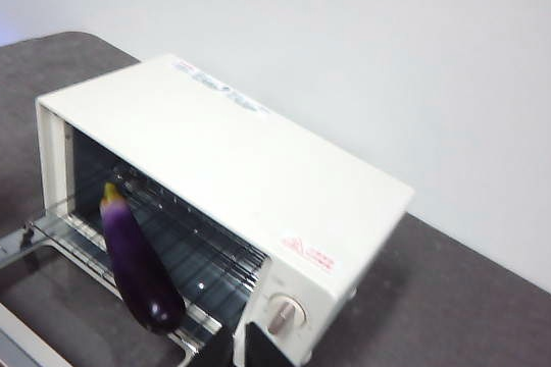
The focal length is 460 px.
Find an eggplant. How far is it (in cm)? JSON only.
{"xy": [139, 264], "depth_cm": 45.2}
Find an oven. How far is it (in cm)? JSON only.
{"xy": [240, 158], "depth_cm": 46.9}
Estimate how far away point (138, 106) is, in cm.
49.5
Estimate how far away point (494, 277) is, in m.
0.75
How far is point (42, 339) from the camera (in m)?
0.51
